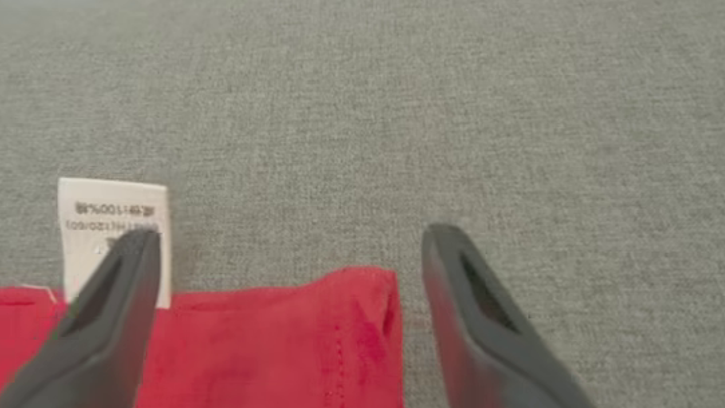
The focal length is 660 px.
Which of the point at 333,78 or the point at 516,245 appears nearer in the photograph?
the point at 516,245

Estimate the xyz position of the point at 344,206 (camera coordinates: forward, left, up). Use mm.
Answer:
(185, 5, -1)

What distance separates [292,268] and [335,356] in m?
0.030

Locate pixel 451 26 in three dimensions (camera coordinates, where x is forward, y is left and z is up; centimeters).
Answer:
(24.4, -3.3, 6.6)

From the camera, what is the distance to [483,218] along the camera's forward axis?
0.599ft

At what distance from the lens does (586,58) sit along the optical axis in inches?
9.00

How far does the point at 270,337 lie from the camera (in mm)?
156

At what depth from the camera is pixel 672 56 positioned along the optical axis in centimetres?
22.9

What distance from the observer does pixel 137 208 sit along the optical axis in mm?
150

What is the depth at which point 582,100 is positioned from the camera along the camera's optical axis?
214 mm

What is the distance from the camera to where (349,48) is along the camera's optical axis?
0.236 metres

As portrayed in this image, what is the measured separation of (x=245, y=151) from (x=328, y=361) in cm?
7.6

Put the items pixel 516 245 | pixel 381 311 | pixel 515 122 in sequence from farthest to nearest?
pixel 515 122 > pixel 516 245 > pixel 381 311

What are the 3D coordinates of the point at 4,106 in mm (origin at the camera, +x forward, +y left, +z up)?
(218, 125, 34)

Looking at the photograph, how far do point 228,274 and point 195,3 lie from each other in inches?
5.51

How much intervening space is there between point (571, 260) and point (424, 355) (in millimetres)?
48

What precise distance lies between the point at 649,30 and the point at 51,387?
232 millimetres

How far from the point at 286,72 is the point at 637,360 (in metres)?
0.139

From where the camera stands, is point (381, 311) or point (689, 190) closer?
point (381, 311)

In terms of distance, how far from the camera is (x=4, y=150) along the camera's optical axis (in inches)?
7.96

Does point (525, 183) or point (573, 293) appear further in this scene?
point (525, 183)

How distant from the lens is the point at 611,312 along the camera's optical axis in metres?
0.164

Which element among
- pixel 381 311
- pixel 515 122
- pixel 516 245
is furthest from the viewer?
pixel 515 122
